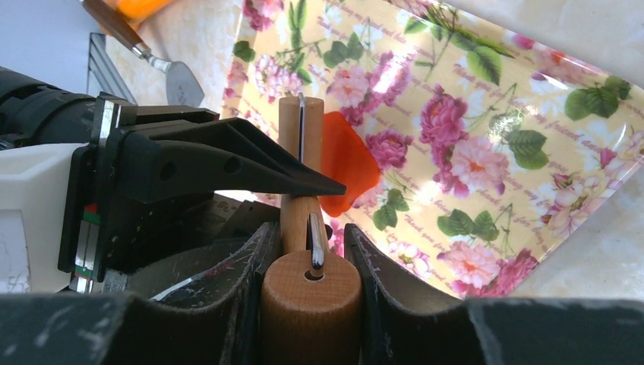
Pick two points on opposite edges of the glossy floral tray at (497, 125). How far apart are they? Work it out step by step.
Actual span ≈ 30.5 cm
Opposite edges: (231, 71), (600, 204)
Span in pixels = √((600 - 231)² + (204 - 71)²) = 392 px
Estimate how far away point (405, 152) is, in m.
0.227
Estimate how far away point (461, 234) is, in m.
0.213
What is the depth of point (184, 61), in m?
0.406
